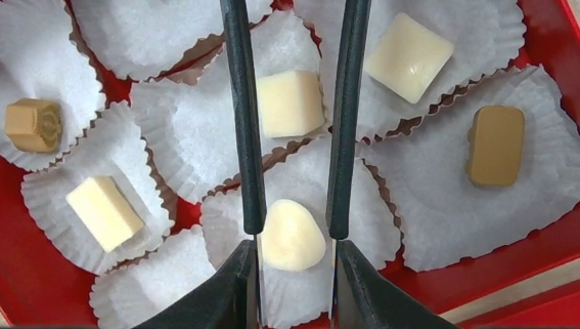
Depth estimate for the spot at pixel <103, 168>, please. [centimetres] The camera is 23.0 centimetres from the spot at pixel <103, 168>.
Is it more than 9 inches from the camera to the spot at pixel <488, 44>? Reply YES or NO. NO
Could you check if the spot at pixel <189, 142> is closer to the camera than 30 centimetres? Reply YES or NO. YES
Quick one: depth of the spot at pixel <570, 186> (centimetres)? The depth is 17.6 centimetres.
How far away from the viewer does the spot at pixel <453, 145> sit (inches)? The depth is 7.4 inches.
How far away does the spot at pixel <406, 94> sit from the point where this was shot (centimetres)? About 18.3 centimetres from the camera.
